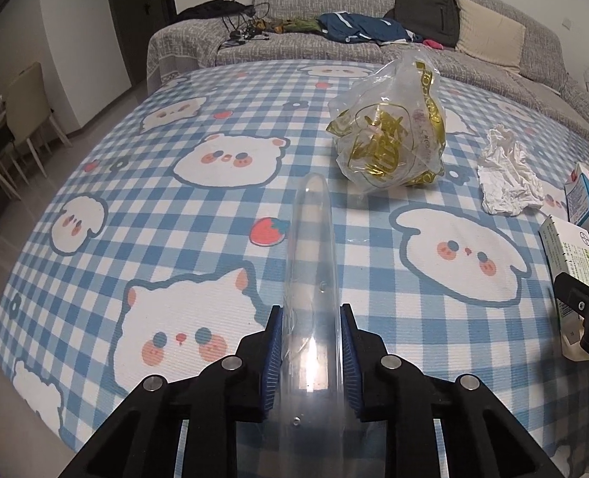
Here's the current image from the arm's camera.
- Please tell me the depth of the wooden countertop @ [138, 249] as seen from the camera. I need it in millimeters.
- I can't see the wooden countertop here.
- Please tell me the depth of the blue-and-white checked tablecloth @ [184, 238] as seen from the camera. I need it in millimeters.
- Approx. 167 mm.
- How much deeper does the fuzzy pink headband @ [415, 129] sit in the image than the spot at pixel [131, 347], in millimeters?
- I can't see the fuzzy pink headband here.
